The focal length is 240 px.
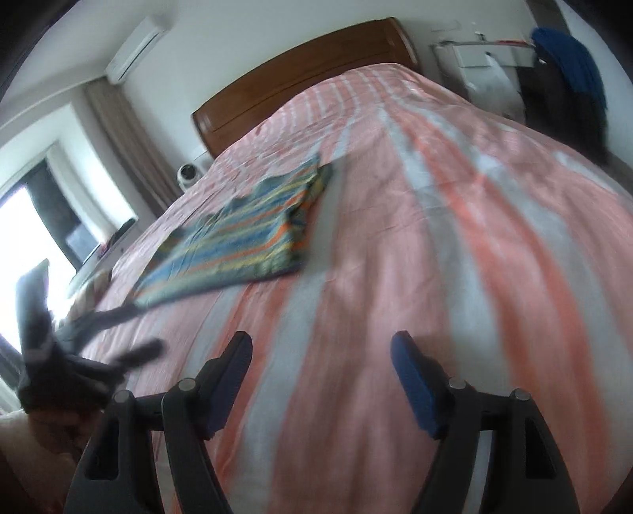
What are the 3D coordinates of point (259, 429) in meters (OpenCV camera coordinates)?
(-0.034, 0.090, 0.115)

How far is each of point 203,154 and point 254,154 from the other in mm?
1329

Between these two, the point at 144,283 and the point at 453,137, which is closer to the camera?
the point at 453,137

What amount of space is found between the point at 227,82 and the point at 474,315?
2259mm

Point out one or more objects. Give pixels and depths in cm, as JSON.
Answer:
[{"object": "pink striped bedspread", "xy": [455, 237], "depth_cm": 15.8}]

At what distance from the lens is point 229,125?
5.260 ft

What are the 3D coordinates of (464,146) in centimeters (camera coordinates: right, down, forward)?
(18.6, -16.2, 24.2)

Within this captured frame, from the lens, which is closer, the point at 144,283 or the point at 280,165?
the point at 144,283

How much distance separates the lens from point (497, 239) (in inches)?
5.33

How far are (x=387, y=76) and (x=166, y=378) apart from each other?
62.01 inches

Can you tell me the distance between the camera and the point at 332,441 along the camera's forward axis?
97mm

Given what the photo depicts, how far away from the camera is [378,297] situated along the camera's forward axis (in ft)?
0.500

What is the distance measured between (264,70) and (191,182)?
1.203m

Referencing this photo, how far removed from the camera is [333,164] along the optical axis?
15.24 inches

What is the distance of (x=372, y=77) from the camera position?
1.057 metres

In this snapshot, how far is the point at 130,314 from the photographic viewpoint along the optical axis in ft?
0.707

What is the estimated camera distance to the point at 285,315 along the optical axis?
17.6 cm

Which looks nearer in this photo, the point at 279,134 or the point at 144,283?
the point at 144,283
